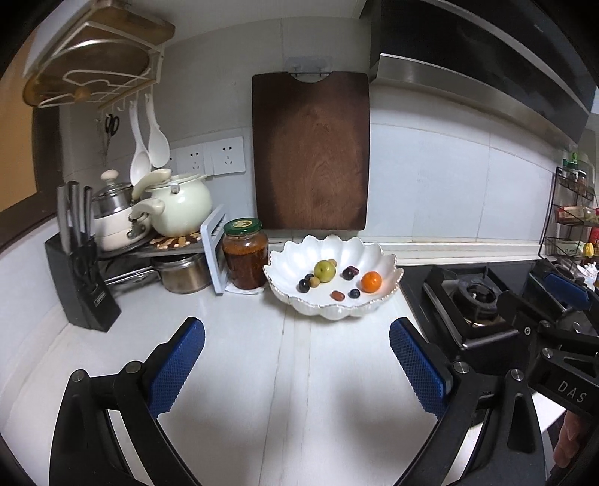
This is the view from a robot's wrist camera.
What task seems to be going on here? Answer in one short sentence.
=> The gripper seems to be reaching towards a white bowl of small fruits on a kitchen counter.
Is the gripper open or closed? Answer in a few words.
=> It is open.
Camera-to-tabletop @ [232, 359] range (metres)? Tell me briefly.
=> 0.339 m.
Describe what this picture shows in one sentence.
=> A kitchen counter holds a scalloped white bowl with a few small fruits, a jar, a knife block and some pots, with a dark cutting board hanging on the wall and a gas stove to the right.
